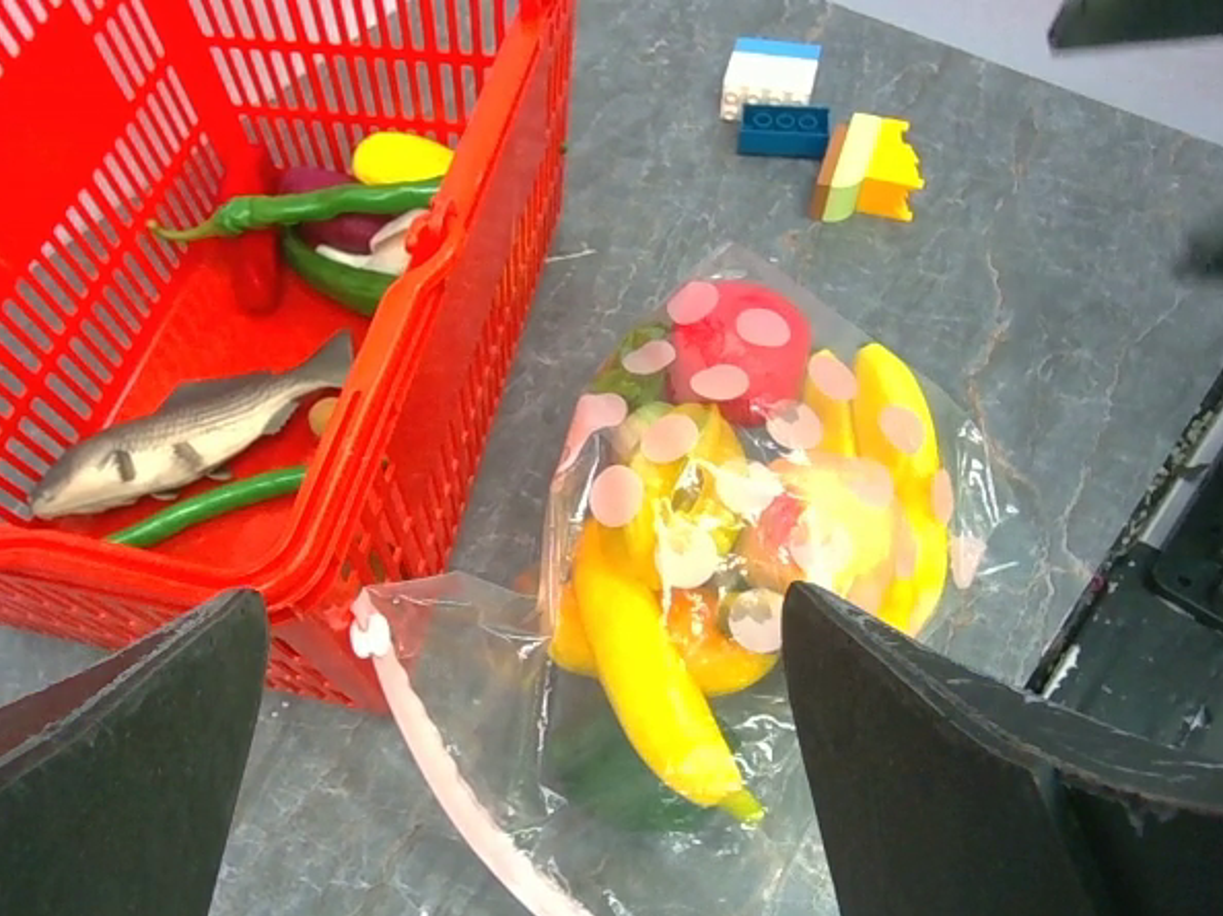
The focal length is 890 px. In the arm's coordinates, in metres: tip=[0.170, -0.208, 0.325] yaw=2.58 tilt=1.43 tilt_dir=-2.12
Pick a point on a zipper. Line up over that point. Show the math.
Zipper: pixel (470, 801)
Spot straight below the gripper: (589, 882)
Offset right in the image: about -0.045 m
Offset up in the image: about 0.021 m
Image right, in the arm's axes = (cos(yaw), sin(yaw)) = (cos(2.58), sin(2.58)) = (-0.846, 0.533)
Image up, in the arm's axes = (-sin(yaw), cos(yaw)) = (-0.533, -0.846)
Move = offset right * image right + offset up * image up = -0.045 * (-0.846, 0.533) + 0.021 * (-0.533, -0.846) = (0.027, -0.042) m
Goal = tip + move = (0.170, -0.208) + (0.027, -0.042) = (0.197, -0.250) m
Length of the move = sqrt(0.027^2 + (-0.042)^2) = 0.050 m
Lined up before moving (within 0.02 m)? 0.050 >= 0.02, so no
